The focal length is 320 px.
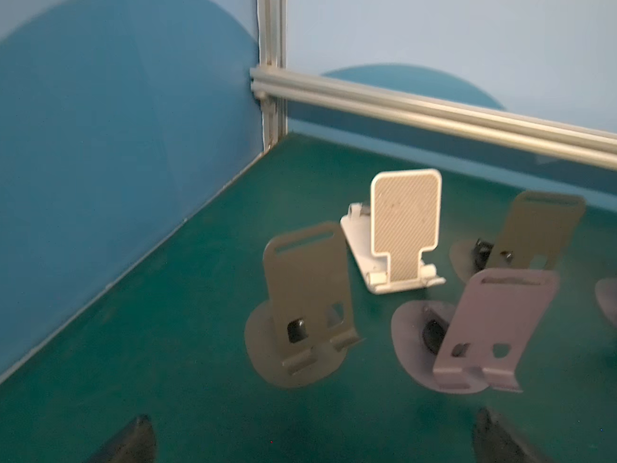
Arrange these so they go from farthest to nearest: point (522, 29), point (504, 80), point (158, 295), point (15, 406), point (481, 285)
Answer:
point (504, 80), point (522, 29), point (158, 295), point (15, 406), point (481, 285)

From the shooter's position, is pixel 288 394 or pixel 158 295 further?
pixel 158 295

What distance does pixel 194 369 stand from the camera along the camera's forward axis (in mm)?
235

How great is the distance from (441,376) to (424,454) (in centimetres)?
5.6

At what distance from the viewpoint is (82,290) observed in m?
0.314

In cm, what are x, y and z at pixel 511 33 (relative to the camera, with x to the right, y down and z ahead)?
(24.4, -22.1, 38.7)

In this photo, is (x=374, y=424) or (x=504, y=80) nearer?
(x=374, y=424)

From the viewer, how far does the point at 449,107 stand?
1.362 feet

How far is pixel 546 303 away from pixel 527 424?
0.089m

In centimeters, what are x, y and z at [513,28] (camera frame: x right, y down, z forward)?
(24.4, -22.4, 38.3)

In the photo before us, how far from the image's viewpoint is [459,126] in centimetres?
41.3

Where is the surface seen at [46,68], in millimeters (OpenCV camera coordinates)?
(-198, -115, 248)

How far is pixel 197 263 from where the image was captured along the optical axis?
31.1 centimetres

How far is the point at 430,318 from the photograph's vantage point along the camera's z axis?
10.91 inches

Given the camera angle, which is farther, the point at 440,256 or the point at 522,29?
the point at 522,29

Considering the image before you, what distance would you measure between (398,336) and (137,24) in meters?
0.357

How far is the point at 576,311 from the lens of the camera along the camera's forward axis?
0.293 m

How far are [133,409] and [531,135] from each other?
0.484 meters

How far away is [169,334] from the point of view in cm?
25.4

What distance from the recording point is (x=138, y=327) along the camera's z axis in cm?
25.7

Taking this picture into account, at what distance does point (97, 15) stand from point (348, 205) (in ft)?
0.960

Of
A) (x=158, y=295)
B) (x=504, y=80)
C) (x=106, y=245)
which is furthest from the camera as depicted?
(x=504, y=80)

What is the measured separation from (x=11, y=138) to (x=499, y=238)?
38.8 centimetres
